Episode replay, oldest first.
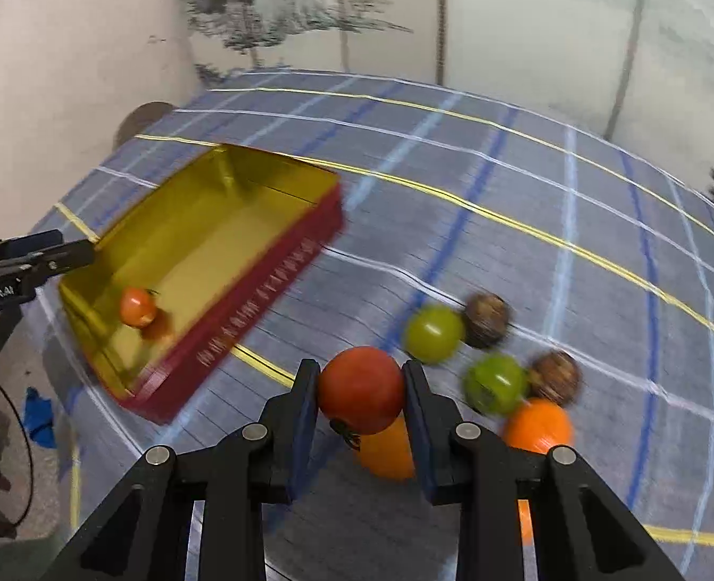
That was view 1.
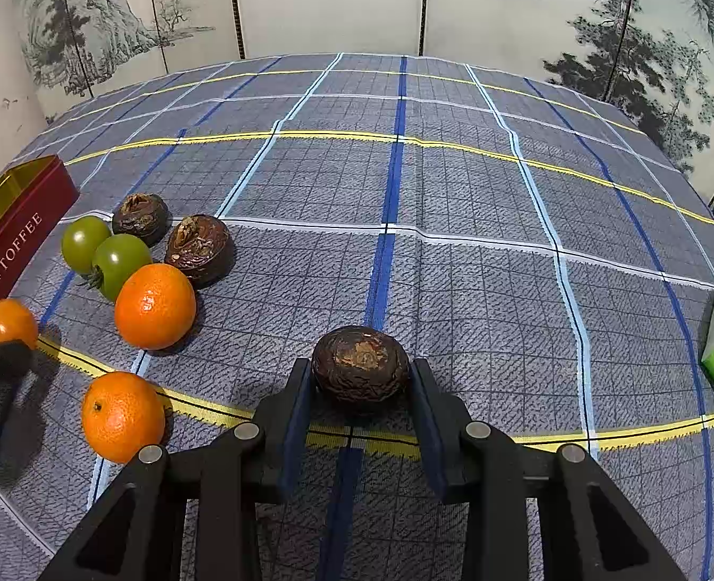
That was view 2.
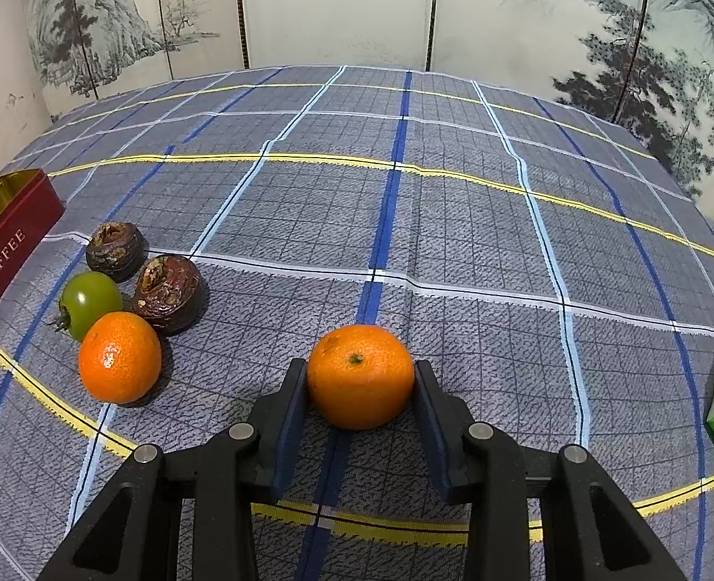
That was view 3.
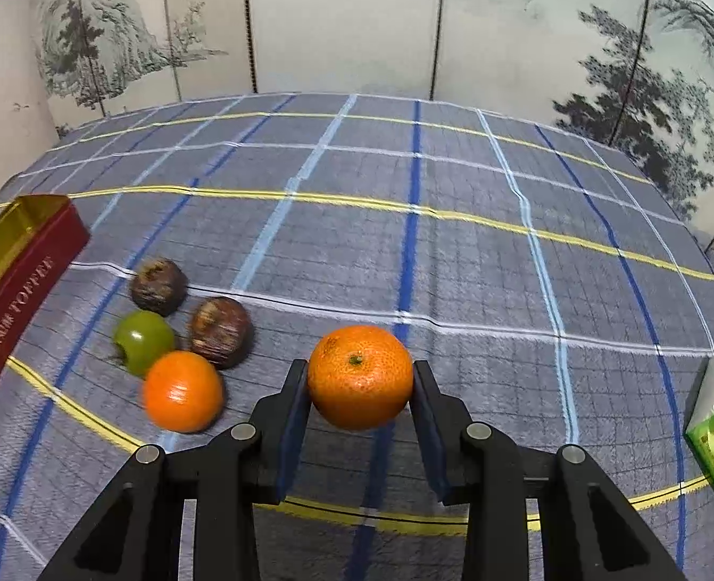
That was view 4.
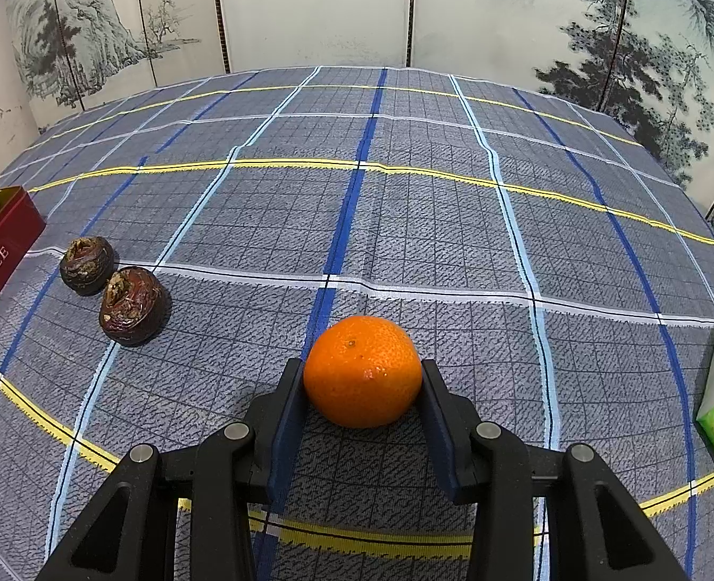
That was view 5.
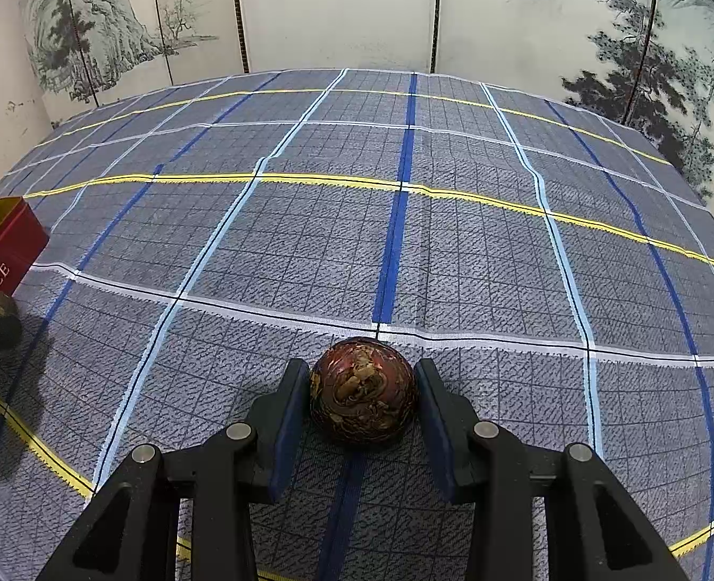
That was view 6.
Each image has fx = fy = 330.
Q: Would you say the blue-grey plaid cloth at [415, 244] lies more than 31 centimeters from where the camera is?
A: Nope
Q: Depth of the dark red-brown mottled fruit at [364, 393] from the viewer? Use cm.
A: 9.9 centimeters
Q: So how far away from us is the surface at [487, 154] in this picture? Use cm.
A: 24.3 centimeters
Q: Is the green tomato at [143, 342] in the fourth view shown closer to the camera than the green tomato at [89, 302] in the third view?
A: Nope
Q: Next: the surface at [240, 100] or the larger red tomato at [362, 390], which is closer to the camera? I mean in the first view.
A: The larger red tomato at [362, 390]
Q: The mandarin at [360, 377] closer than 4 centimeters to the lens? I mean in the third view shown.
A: Nope
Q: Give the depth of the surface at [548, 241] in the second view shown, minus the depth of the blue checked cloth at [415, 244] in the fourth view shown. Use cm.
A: -5.7 centimeters
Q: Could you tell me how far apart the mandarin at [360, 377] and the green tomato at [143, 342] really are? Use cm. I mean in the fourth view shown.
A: 11.7 centimeters
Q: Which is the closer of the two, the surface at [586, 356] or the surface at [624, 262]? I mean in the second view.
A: The surface at [586, 356]
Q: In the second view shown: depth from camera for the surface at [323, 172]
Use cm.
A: 21.3 centimeters
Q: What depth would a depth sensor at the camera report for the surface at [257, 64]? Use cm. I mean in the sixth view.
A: 69.9 centimeters
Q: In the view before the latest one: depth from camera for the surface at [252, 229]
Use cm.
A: 18.4 centimeters
